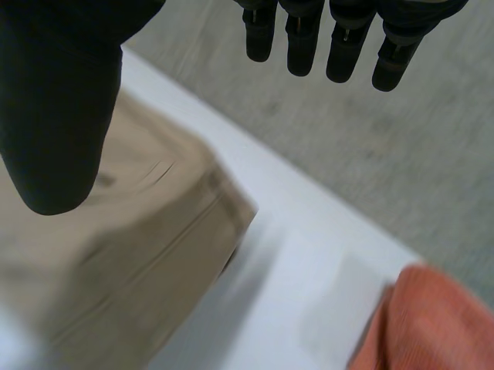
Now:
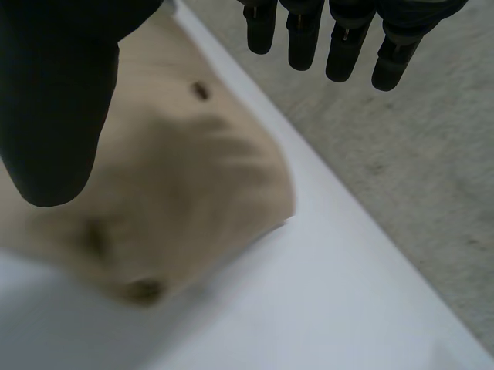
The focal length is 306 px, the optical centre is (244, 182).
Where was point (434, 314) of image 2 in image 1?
[350, 230]
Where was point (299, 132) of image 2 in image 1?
[189, 91]
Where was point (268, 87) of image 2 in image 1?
[145, 51]
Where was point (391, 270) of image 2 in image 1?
[301, 202]
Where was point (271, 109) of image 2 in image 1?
[151, 75]
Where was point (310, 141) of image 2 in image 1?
[203, 97]
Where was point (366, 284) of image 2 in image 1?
[267, 226]
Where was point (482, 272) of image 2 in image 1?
[385, 178]
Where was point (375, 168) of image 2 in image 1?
[271, 108]
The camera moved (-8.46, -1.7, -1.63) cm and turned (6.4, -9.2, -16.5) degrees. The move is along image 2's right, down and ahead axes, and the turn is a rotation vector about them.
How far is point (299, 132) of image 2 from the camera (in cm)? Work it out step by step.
Same point in image 1: (189, 91)
Lens distortion: small
Without the rotation = (189, 91) rotated by (-6.4, 9.2, 16.5) degrees = (261, 123)
Parallax in x = 261 - 299 = -38 px
Pixels from centre = 261 - 244 = 17 px
Depth = (focal length × move right - pixels from centre × move ahead) / parallax = (306 × (-8.46) - 17 × (-1.63)) / (-38) = (-2588.76 - (-27.71)) / (-38) = -2561.05 / (-38) = 67.4 cm
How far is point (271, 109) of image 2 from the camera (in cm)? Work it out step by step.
Same point in image 1: (151, 75)
Lens distortion: small
Without the rotation = (151, 75) rotated by (-6.4, 9.2, 16.5) degrees = (231, 100)
Parallax in x = 231 - 271 = -40 px
Pixels from centre = 231 - 244 = -13 px
Depth = (focal length × move right - pixels from centre × move ahead) / parallax = (306 × (-8.46) - (-13) × (-1.63)) / (-40) = (-2588.76 - 21.19) / (-40) = -2609.95 / (-40) = 65.2 cm
